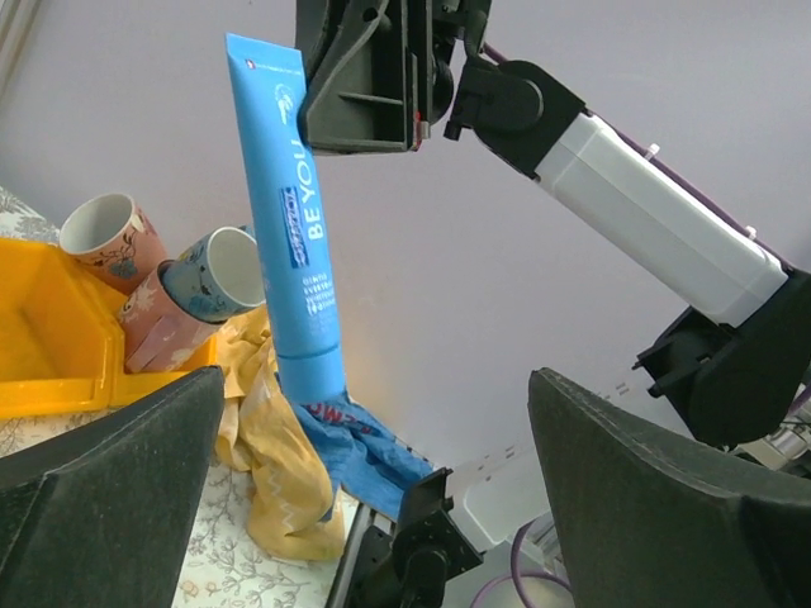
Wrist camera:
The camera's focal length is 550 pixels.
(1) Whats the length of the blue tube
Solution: Measured along its longest side, the blue tube is about 14.8cm.
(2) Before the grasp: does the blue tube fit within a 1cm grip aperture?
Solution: No
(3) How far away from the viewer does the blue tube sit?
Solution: The blue tube has a depth from the camera of 21.2cm.
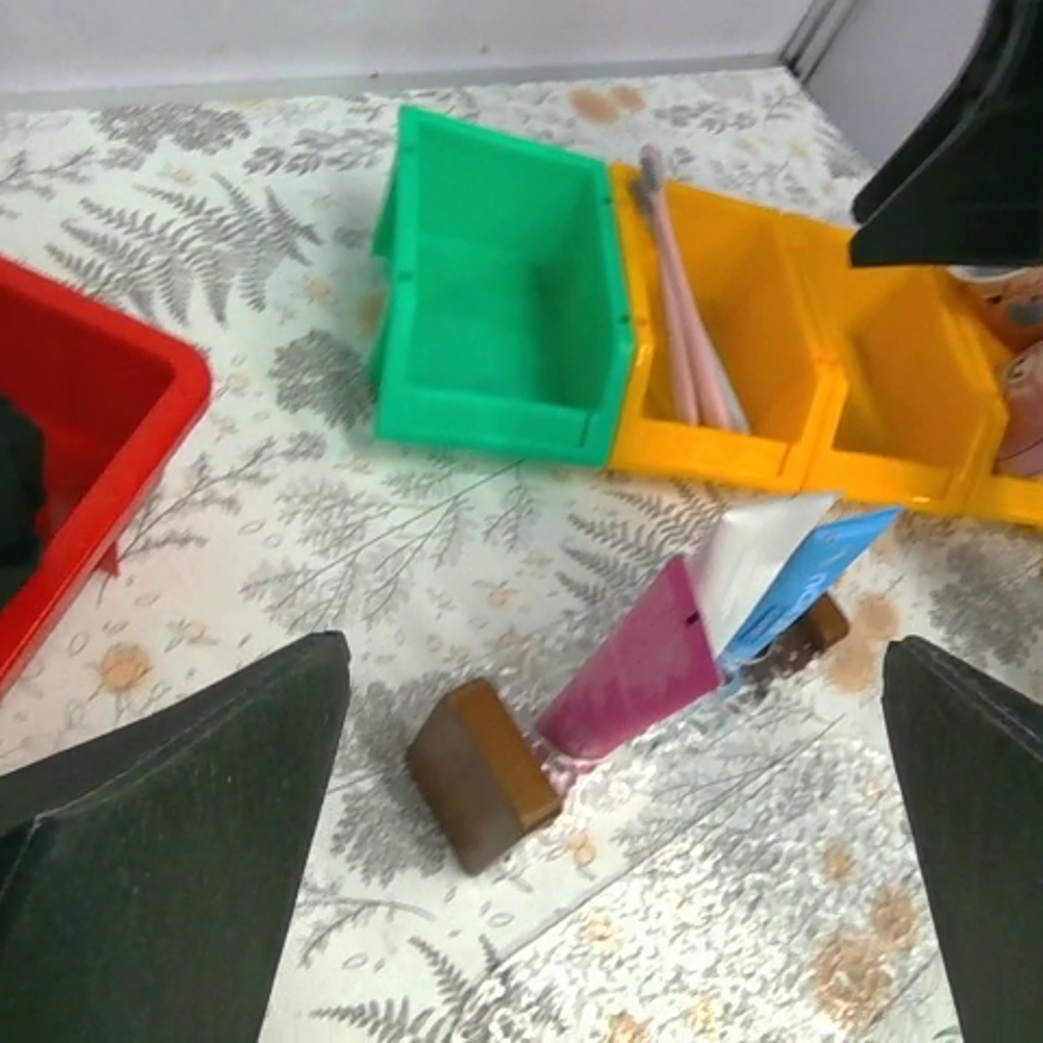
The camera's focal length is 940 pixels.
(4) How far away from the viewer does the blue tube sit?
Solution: The blue tube has a depth from the camera of 35.2cm.
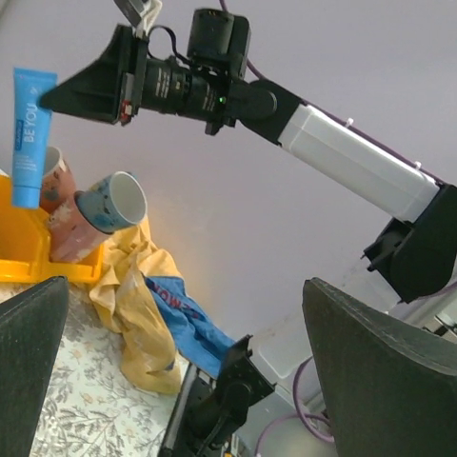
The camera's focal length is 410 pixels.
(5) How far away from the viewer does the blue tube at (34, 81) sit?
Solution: The blue tube at (34, 81) has a depth from the camera of 43.3cm.
